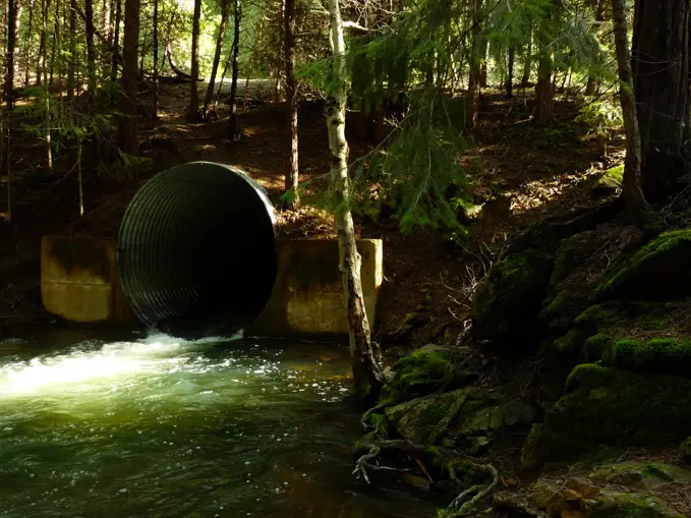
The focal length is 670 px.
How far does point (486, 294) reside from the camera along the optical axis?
640cm

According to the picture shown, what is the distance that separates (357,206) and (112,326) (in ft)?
23.6

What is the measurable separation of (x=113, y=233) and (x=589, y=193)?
28.4 ft

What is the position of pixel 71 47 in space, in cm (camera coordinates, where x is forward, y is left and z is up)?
(1283, 520, 403)

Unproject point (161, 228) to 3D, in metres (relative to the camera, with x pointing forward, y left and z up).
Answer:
(12.71, 3.46, 0.58)

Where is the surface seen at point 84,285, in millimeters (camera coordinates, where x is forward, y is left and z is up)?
(12177, 4654, -469)

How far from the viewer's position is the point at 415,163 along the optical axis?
6.00 m

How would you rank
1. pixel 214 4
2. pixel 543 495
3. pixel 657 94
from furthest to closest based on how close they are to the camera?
pixel 214 4 → pixel 657 94 → pixel 543 495

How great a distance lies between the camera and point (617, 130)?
12.7 m

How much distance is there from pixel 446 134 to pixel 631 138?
168cm

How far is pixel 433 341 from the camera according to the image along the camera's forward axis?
30.2ft

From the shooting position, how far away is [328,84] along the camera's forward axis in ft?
19.9

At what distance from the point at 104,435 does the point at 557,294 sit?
447 cm

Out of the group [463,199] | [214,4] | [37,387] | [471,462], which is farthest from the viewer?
[214,4]

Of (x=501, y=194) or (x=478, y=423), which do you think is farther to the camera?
(x=501, y=194)

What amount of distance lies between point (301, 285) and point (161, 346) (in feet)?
8.18

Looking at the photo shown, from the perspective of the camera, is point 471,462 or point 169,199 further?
point 169,199

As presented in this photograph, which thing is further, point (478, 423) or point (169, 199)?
point (169, 199)

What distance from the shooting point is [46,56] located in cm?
1500

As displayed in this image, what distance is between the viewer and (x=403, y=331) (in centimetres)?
983

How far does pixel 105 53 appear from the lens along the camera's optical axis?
1473 centimetres

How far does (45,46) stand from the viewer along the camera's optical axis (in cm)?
1527

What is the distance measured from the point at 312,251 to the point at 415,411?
17.6 feet
